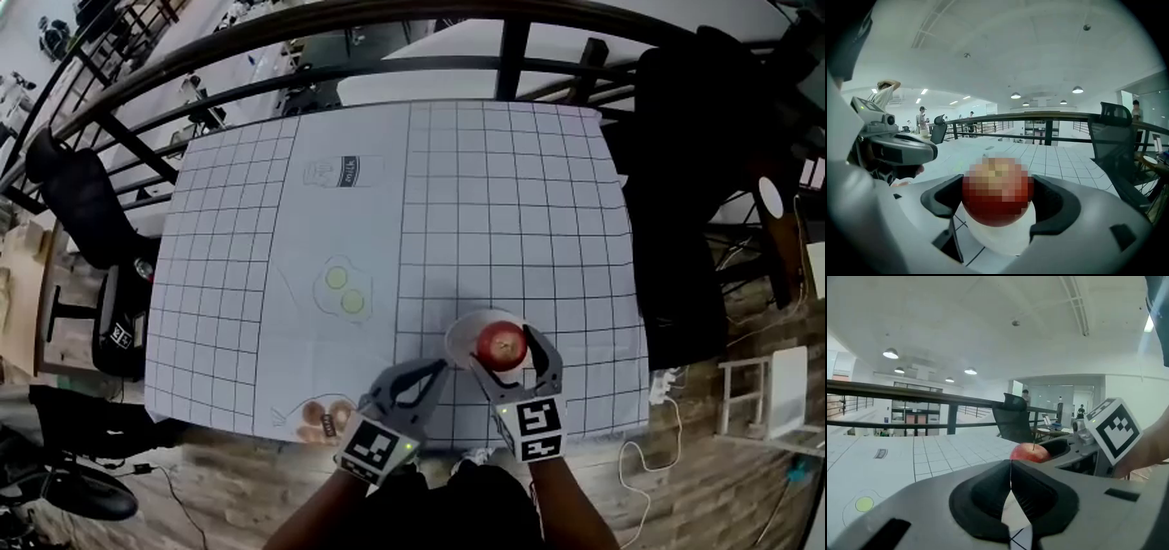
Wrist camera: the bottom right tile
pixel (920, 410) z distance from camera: 19.6ft.
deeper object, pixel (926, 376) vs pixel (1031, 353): Pixel (926, 376).
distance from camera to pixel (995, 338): 11.4ft.
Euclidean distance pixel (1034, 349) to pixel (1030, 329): 2.4ft.
